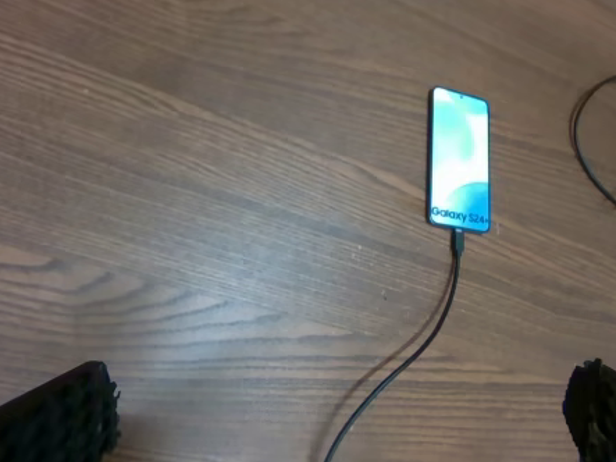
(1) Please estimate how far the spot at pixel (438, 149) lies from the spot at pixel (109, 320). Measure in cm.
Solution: Straight line: 35.0 cm.
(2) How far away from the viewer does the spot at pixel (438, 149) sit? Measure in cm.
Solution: Estimated at 47.3 cm.
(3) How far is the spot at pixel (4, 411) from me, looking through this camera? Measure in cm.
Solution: I'd estimate 7.5 cm.
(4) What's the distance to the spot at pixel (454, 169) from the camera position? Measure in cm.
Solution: Maybe 47.4 cm.
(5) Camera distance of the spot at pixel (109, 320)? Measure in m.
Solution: About 0.353 m.
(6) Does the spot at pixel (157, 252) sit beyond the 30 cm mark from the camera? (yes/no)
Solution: yes
